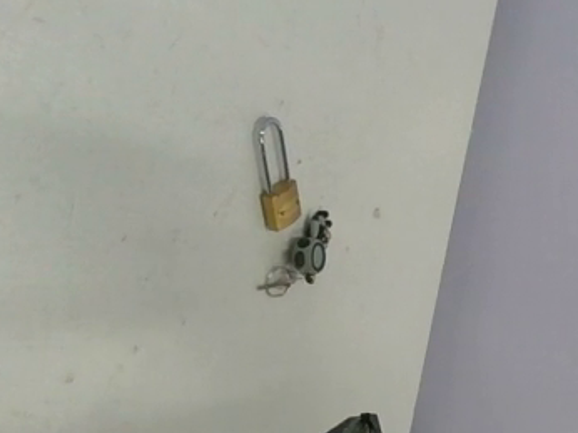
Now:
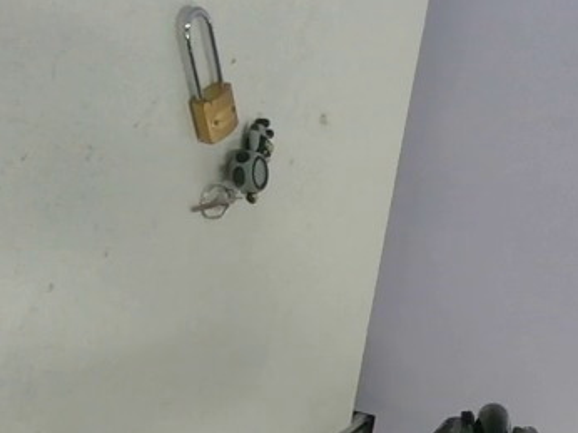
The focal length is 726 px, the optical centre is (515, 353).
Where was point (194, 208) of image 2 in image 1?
[260, 286]
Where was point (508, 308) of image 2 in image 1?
[548, 389]
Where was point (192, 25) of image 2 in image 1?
[266, 132]
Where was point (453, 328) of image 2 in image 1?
[495, 408]
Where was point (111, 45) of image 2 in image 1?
[199, 148]
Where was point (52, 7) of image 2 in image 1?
[155, 118]
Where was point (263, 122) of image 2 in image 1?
[322, 214]
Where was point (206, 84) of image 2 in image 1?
[275, 180]
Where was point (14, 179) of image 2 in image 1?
[114, 256]
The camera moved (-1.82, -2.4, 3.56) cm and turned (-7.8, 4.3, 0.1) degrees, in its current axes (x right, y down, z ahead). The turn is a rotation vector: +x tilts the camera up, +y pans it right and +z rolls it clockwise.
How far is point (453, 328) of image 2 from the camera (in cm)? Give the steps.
Same point in image 1: (495, 408)
Lens distortion: small
Corrected for the turn = (495, 408) rotated by (7.8, -4.3, -0.1) degrees = (440, 309)
Disparity in y = 309 - 328 = -19 px
Pixels from centre = 309 - 353 = -44 px
Depth = (focal length * move down - pixels from centre * move ahead) / disparity = (726 * (-2.4) - (-44) * 3.56) / (-19) = (-1742.4 - (-156.64)) / (-19) = -1585.76 / (-19) = 83.5 cm
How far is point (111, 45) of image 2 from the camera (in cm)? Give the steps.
Same point in image 1: (199, 148)
Lens distortion: too large to triangulate
Estimated depth: about 34.7 cm
